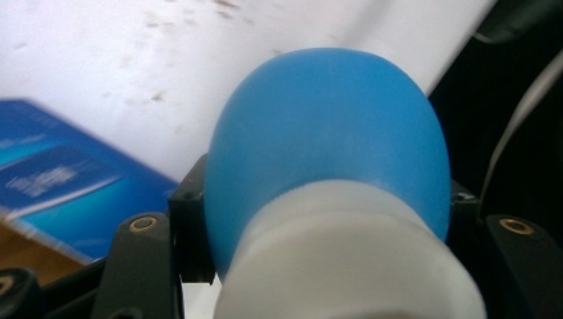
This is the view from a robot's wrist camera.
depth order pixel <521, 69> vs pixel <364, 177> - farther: Pixel <521, 69>.
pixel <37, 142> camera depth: 26.7 cm.
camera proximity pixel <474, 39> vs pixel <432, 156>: Pixel <432, 156>.
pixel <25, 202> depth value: 20.6 cm.
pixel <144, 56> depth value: 31.3 cm.
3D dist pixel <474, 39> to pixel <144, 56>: 38.6 cm.
